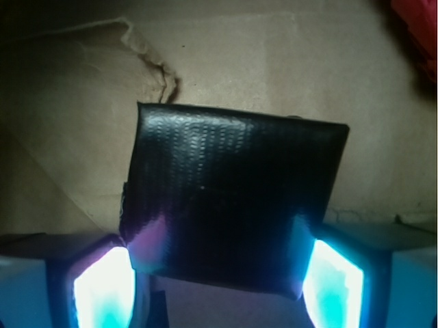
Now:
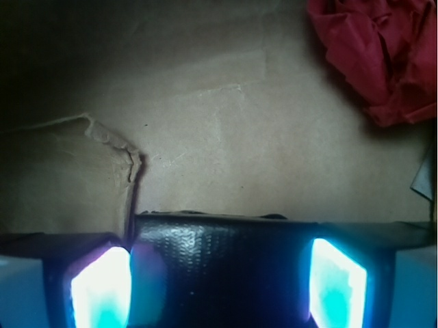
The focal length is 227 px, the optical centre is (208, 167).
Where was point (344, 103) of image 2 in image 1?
[400, 54]
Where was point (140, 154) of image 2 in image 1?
[175, 76]
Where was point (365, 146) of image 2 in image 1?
[413, 103]
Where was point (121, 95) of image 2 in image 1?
[158, 9]
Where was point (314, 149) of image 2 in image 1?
[362, 97]
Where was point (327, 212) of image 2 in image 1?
[363, 164]
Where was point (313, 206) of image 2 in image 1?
[350, 155]
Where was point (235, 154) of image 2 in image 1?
[278, 90]
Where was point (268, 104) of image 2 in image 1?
[321, 41]
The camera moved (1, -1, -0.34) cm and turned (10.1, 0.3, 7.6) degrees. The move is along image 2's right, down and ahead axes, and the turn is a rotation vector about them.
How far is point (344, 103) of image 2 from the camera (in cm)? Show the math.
In image 1: (400, 54)
Lens distortion: too large to triangulate
Depth by eye ≈ 7.6 cm
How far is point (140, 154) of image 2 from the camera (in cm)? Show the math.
In image 1: (175, 76)
Lens distortion: small
Without the rotation = (175, 76) rotated by (-10.1, -0.3, -7.6) degrees = (167, 125)
Shift in y = 125 − 154 = -29 px
Pixels from centre = 125 − 167 = -42 px
Depth = (focal length × move down − pixels from centre × move ahead) ÷ shift = (227 × (-1) − (-42) × (-0.34)) ÷ (-29) = (-227 − 14.28) ÷ (-29) = -241.28 ÷ (-29) = 8.3 cm
